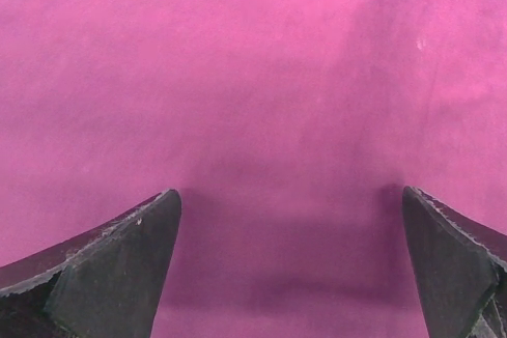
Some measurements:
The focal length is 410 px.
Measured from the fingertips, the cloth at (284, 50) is 0.059 m away.
